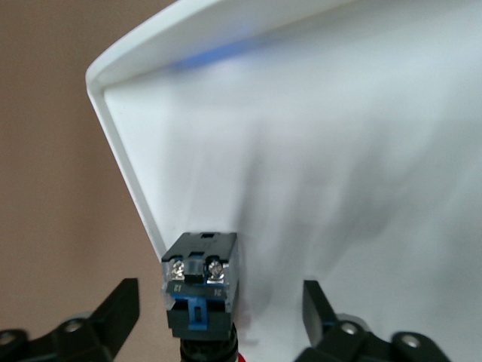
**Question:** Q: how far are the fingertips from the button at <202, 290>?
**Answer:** 35 millimeters

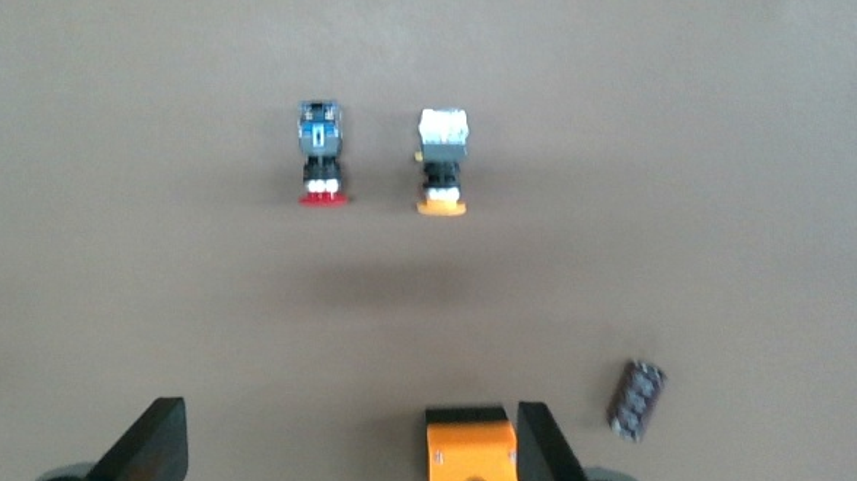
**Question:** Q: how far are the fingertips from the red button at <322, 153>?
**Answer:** 280 millimeters

